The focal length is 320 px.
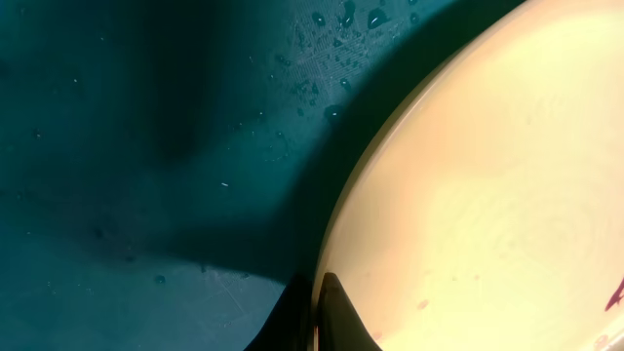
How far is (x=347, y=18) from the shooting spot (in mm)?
76

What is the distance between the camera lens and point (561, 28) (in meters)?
0.087

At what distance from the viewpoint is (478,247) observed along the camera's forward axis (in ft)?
0.353

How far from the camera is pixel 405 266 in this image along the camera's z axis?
102mm

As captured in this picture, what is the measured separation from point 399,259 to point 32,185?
3.91 inches

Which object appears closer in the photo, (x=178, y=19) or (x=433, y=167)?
(x=178, y=19)

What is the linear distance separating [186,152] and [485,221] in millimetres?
94

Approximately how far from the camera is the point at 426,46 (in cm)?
8.2

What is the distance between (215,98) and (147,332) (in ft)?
0.235

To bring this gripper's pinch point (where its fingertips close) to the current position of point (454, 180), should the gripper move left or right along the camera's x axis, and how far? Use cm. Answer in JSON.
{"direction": "right", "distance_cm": 4.4}

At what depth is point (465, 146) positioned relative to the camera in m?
0.092

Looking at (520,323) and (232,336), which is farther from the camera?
(520,323)

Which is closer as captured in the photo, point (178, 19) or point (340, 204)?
point (178, 19)

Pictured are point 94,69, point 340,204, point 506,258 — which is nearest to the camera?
point 94,69

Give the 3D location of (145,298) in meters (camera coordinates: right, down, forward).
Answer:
(-0.048, 0.035, 0.089)

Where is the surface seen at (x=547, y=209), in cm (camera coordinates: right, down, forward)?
(8.2, 1.1, 11.0)

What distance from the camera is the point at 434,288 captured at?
11.0 cm

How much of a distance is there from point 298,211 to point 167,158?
0.122 ft

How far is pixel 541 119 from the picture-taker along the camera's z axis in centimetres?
9.6

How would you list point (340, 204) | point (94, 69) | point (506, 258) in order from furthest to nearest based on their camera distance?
point (506, 258) > point (340, 204) > point (94, 69)

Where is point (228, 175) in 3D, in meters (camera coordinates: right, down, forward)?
(-0.022, 0.000, 0.082)

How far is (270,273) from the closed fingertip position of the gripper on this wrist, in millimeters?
13

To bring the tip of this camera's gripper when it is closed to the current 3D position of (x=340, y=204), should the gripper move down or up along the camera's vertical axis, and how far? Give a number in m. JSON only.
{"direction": "up", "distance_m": 0.026}

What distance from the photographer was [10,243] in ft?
0.248

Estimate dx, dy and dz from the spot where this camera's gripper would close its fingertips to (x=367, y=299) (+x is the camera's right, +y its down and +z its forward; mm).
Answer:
(18, 7, 8)
